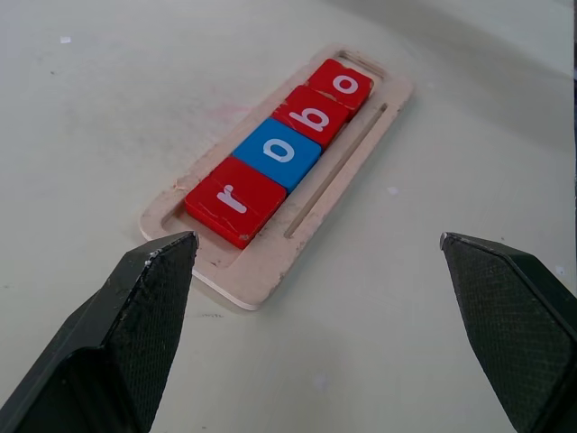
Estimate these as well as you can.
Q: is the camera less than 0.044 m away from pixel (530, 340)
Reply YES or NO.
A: NO
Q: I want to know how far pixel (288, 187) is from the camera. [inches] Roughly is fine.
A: 6 in
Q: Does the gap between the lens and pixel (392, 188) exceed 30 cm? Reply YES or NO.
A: NO
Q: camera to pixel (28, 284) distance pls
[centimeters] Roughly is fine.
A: 12 cm
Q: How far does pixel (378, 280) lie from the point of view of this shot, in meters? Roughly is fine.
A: 0.15 m
